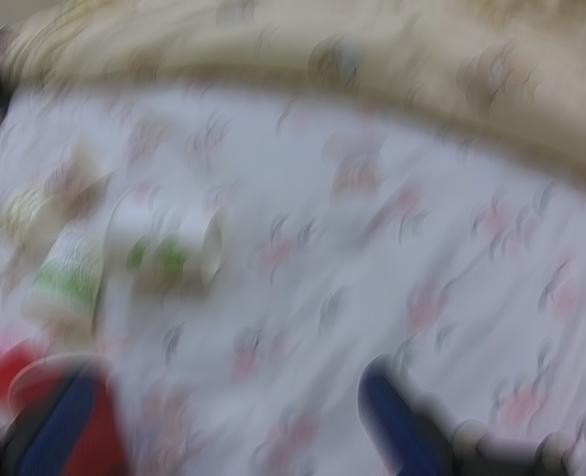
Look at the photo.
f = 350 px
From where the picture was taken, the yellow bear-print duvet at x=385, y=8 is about 31.9 centimetres away.
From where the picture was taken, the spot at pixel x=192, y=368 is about 24.3 centimetres away.
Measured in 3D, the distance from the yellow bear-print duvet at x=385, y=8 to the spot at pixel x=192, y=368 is 40.5 centimetres.
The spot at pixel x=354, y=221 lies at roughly 26.5 centimetres from the camera.
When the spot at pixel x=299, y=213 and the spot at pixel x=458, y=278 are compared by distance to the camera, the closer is the spot at pixel x=458, y=278.
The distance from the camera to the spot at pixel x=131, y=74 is 44.8 centimetres.
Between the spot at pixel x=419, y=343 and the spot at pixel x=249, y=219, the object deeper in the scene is the spot at pixel x=249, y=219.
